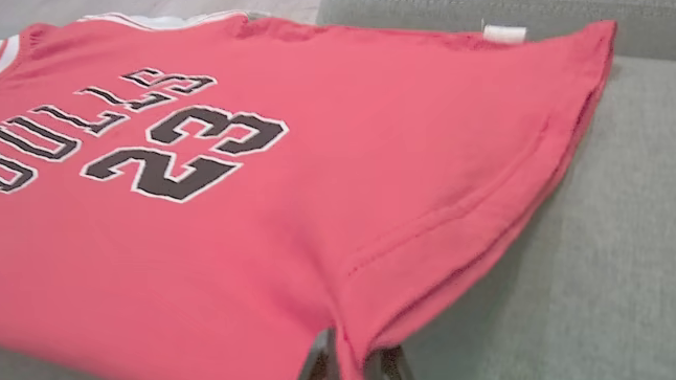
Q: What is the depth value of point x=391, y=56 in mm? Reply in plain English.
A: Its depth is about 336 millimetres.
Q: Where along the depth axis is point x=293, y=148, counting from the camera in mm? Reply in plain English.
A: Estimated at 257 millimetres.
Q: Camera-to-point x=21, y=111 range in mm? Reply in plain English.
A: Its depth is about 320 millimetres.
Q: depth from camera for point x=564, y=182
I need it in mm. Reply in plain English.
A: 232 millimetres or so.
